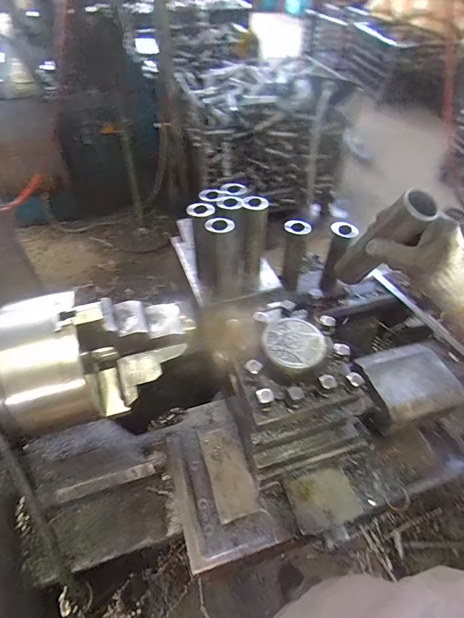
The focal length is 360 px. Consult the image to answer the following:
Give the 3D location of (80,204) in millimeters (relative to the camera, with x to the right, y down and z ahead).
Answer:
(-953, -658, 2235)

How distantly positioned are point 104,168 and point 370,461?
7.190 ft

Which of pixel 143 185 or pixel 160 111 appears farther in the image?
pixel 143 185

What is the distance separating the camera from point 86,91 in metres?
1.943

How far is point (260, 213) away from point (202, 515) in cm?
53.6

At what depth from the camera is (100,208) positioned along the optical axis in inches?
89.88

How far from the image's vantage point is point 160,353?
54.9 cm

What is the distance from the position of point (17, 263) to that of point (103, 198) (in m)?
1.527

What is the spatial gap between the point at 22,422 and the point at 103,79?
2041mm

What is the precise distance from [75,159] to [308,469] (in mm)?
2229

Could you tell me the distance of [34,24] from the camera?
174.8 centimetres

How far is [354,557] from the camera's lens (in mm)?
1220

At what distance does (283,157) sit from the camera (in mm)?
2015

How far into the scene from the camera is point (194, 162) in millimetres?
2074

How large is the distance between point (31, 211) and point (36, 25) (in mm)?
950

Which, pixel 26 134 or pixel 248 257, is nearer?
pixel 248 257

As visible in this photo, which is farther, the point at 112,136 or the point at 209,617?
the point at 112,136

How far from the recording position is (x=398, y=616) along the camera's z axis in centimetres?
25.5

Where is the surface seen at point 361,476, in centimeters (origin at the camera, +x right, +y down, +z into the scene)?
(20.4, 26.4, 56.0)

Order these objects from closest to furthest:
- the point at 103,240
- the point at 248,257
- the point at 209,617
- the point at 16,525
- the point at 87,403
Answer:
the point at 87,403, the point at 16,525, the point at 248,257, the point at 209,617, the point at 103,240

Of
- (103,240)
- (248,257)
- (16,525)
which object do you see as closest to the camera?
(16,525)

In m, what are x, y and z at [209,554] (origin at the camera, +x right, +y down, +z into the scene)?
(-0.032, 0.346, 0.501)

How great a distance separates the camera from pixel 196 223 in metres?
0.690
